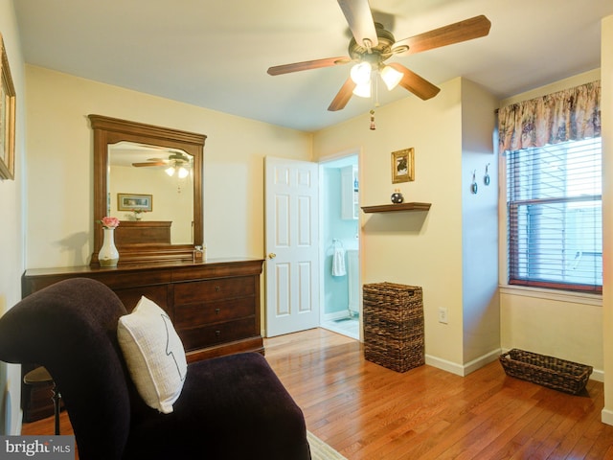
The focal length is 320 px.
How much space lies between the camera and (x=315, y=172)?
3.97 meters

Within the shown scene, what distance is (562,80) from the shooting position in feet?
8.61

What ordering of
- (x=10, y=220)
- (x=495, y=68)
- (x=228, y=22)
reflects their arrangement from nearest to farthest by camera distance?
(x=10, y=220) < (x=228, y=22) < (x=495, y=68)

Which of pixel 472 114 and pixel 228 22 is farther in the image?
pixel 472 114

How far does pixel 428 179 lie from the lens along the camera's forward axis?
286 centimetres

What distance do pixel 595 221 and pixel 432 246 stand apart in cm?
120

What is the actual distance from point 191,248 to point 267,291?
958mm

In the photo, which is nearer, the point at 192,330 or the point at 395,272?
the point at 192,330

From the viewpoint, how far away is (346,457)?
1.66m

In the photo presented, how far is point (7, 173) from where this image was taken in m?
1.40

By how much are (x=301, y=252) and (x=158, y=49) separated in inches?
95.0

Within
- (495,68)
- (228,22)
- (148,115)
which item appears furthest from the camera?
(148,115)

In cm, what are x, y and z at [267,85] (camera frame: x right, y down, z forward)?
(-33, -122, 274)

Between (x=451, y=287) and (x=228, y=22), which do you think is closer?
(x=228, y=22)

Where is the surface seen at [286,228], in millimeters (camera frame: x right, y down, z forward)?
(-228, -17, 3750)

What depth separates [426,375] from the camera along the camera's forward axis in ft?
8.70

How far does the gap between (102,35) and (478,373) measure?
3.69m

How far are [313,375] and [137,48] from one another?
2743 mm

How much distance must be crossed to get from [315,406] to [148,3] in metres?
2.62

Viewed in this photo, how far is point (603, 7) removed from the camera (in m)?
1.80

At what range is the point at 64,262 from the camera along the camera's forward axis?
8.39 ft

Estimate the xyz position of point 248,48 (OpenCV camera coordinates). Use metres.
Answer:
(-0.39, -1.23, 2.19)

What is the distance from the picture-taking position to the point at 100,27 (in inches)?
77.5
